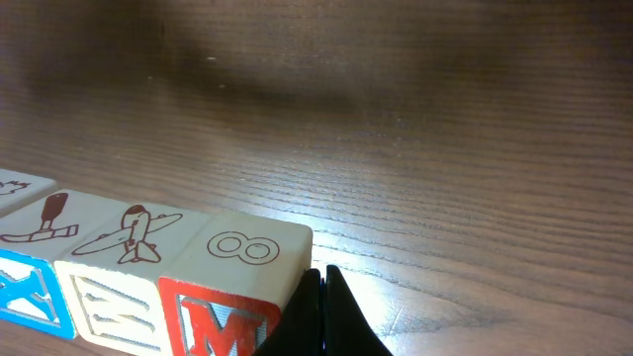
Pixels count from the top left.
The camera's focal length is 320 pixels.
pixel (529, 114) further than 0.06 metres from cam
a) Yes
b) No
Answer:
a
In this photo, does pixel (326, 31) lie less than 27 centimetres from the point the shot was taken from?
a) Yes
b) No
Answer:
a
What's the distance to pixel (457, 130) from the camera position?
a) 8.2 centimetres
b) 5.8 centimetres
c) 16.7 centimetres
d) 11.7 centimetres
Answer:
c
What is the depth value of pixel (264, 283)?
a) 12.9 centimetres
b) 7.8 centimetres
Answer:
b
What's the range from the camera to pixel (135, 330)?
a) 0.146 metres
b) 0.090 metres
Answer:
b
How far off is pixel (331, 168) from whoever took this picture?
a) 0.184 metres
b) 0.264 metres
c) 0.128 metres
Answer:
a
